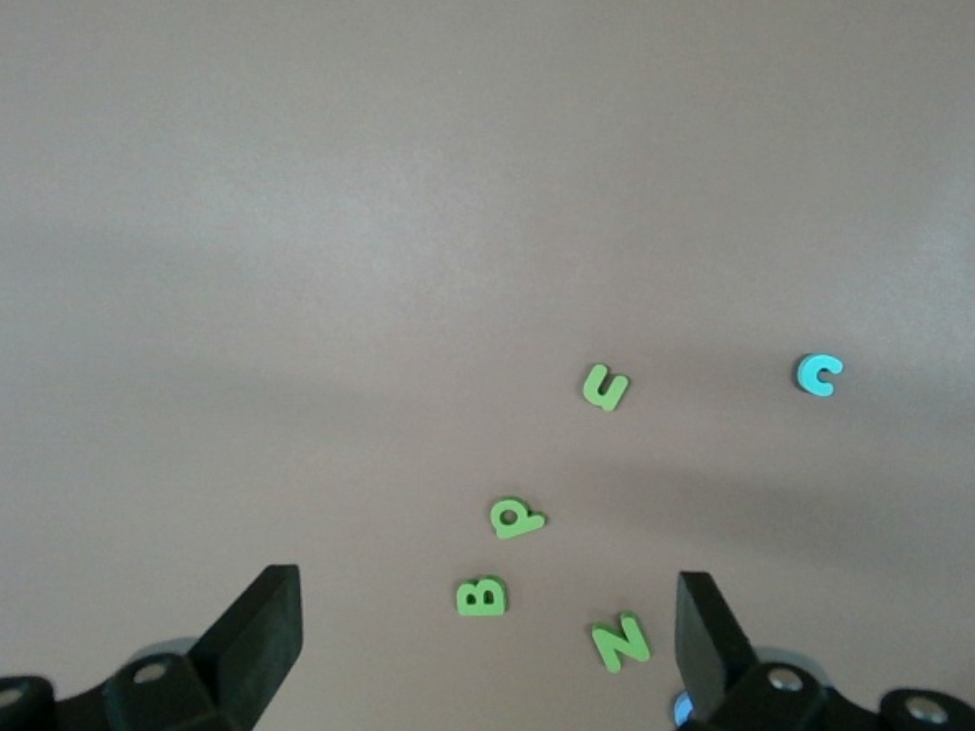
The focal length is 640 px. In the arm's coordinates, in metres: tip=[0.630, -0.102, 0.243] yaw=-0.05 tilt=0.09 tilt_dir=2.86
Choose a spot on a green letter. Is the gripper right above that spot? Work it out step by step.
Green letter: at (611, 642)
Spot straight below the gripper: (549, 431)
Offset right in the picture ≈ 0.038 m
Offset up in the picture ≈ -0.138 m
Picture right, in the arm's axes = (cos(yaw), sin(yaw)) = (cos(-0.05), sin(-0.05)) = (0.999, -0.050)
Picture up, in the arm's axes = (-sin(yaw), cos(yaw)) = (0.050, 0.999)
Move = offset right × picture right + offset up × picture up = 0.038 × (0.999, -0.050) + (-0.138) × (0.050, 0.999) = (0.031, -0.140) m
New position = tip + move = (0.630, -0.102) + (0.031, -0.140) = (0.661, -0.242) m
Distance to move = √(0.031² + (-0.140)²) = 0.143 m
Lined up (within 0.02 m)? 0.143 ≥ 0.02, so no
